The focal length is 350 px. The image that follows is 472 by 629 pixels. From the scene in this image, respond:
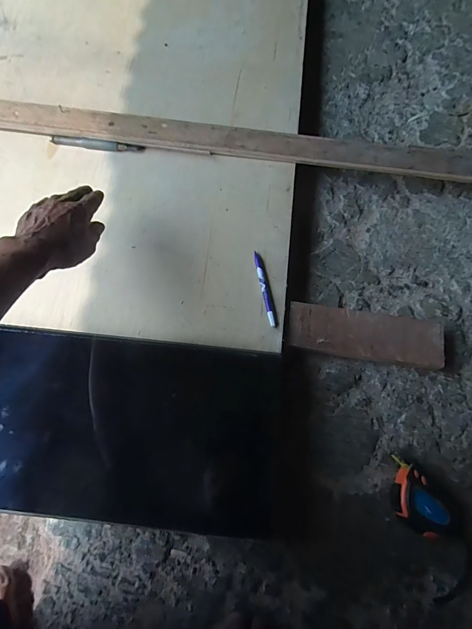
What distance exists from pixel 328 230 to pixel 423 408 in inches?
13.41

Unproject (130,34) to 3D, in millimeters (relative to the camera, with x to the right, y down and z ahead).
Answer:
(-216, -571, 712)

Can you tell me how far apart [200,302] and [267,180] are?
0.25 m

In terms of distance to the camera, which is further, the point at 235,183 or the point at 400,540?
the point at 235,183

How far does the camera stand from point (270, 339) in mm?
531

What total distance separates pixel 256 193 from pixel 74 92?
409 mm

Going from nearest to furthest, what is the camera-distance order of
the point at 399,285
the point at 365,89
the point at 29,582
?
the point at 29,582 < the point at 399,285 < the point at 365,89

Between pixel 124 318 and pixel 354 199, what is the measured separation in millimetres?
476

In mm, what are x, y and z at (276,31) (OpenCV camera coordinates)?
(83, -585, 722)

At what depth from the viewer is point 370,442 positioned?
53.0 centimetres

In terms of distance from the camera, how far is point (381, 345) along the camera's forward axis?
1.762ft

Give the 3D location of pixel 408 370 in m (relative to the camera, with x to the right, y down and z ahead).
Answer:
(0.279, 0.091, 0.566)

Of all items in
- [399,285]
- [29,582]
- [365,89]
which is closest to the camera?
[29,582]

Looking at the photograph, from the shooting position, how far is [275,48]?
709 millimetres

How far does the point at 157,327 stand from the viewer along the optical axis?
21.15 inches

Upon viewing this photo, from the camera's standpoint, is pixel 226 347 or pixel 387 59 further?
pixel 387 59

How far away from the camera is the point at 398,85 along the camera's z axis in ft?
2.50

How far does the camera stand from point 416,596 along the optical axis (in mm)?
476

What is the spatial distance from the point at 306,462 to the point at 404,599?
21.4 cm

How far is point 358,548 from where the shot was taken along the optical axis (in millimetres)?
490

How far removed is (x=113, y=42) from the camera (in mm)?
707

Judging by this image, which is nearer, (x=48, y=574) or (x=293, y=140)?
(x=48, y=574)

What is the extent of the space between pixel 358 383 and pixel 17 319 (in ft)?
1.78
